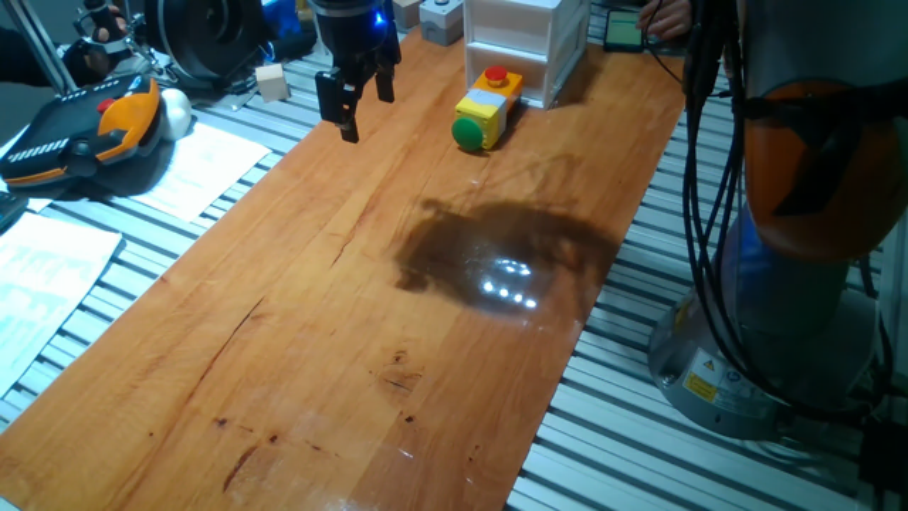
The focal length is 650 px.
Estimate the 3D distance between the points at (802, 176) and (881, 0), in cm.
12.6
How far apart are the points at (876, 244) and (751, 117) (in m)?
0.134
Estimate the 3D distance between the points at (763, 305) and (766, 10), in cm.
30.8
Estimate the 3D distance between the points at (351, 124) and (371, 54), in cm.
8.5
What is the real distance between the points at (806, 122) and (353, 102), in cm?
48.3
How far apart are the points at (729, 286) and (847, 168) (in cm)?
23.0
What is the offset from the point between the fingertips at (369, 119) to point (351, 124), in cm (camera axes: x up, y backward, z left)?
-1.6, 5.3, 1.5
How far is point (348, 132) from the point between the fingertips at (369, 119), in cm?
5.9
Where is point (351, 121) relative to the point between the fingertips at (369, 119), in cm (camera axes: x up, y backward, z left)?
-1.3, 5.7, 1.5
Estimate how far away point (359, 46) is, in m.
0.721
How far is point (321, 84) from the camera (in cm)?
73.1
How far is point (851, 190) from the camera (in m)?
0.479
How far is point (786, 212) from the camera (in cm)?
50.8
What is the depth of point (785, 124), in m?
0.489
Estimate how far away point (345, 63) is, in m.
0.737
